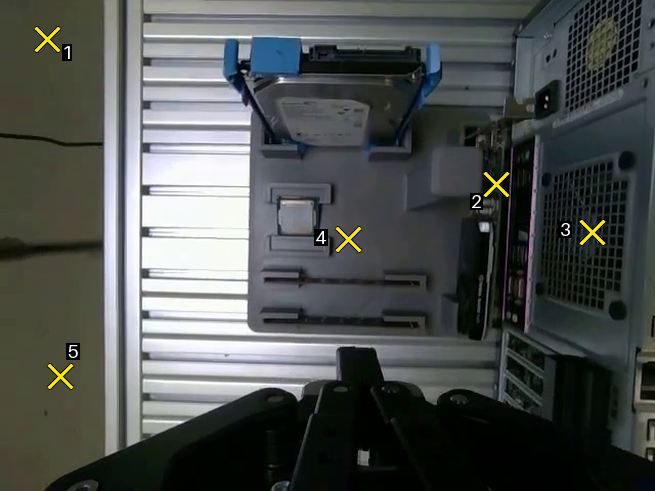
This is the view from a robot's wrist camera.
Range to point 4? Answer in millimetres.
Roughly 367 mm
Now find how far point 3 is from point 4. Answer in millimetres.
Roughly 188 mm
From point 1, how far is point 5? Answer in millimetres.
Roughly 986 mm
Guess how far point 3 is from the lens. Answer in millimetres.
Roughly 247 mm
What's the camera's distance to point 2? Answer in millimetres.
Roughly 292 mm
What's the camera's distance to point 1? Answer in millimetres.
Roughly 1148 mm
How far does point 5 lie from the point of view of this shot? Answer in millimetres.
Roughly 1197 mm
